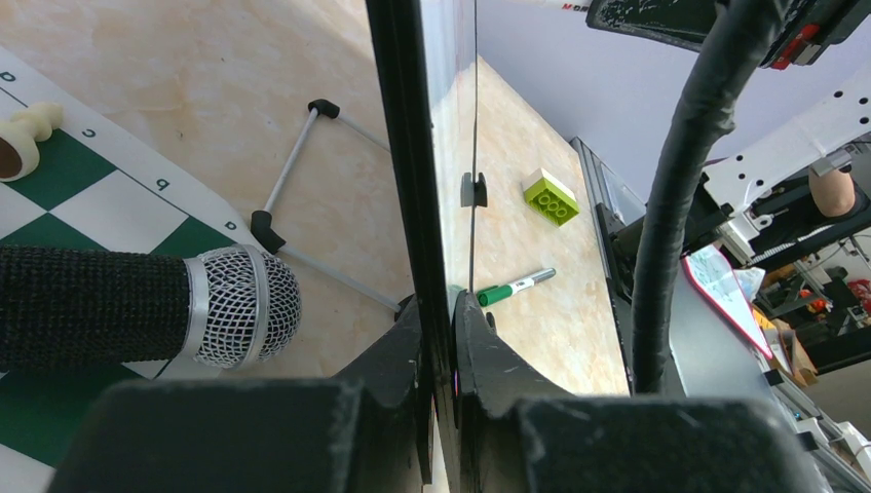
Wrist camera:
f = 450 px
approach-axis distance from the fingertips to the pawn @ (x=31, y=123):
2.8 inches
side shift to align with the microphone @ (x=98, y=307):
4.3 inches to the left
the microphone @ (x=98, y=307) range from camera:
5.5 inches
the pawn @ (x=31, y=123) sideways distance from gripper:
6.6 inches to the left
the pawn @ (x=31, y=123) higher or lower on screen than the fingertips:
higher
